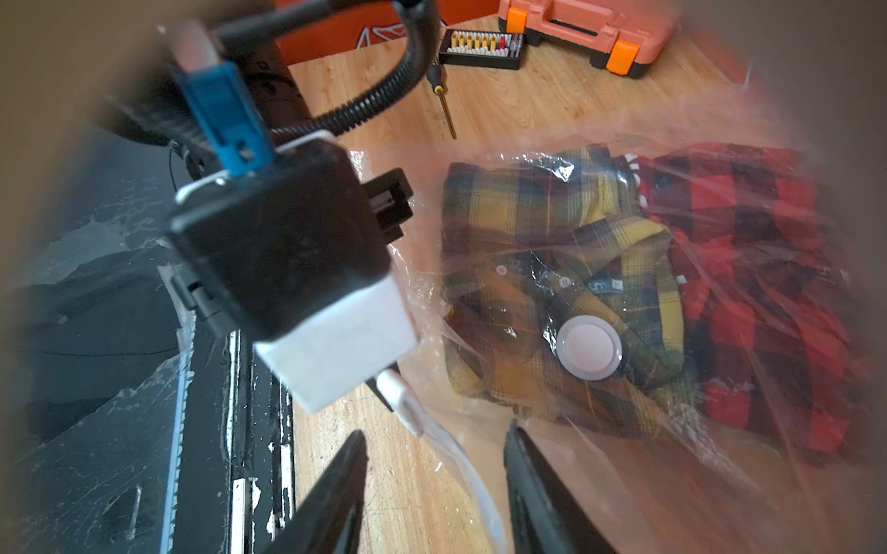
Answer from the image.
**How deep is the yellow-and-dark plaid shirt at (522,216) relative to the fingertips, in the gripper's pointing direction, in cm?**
33.2

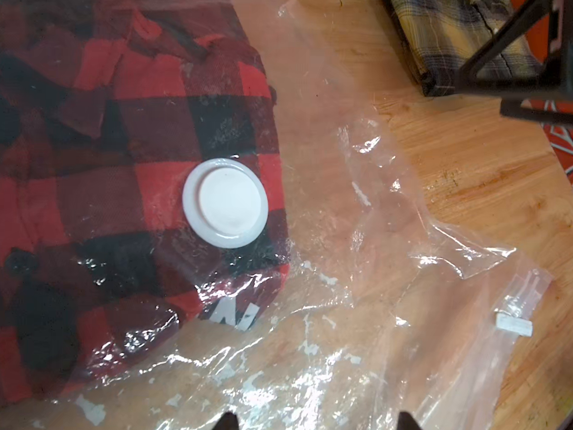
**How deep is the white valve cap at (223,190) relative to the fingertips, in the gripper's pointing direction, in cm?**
11.3

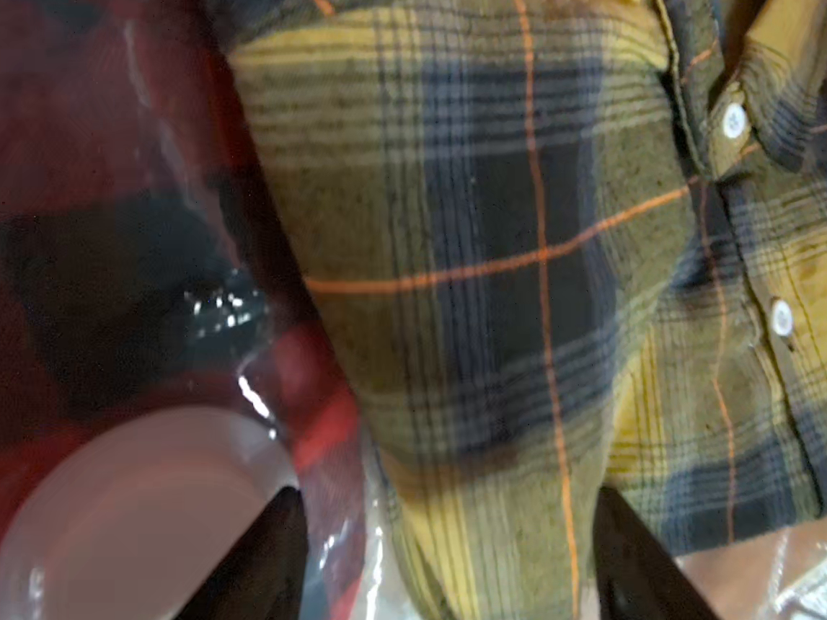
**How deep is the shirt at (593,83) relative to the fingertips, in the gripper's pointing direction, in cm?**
6.4

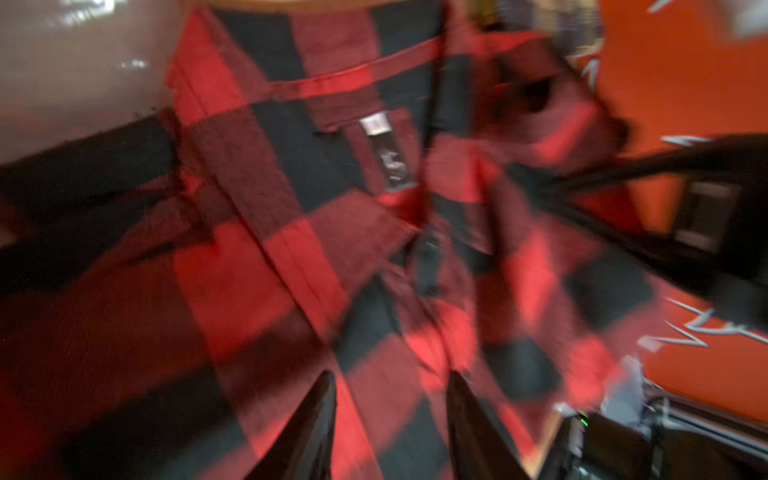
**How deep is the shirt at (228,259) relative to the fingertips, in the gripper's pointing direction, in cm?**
2.7

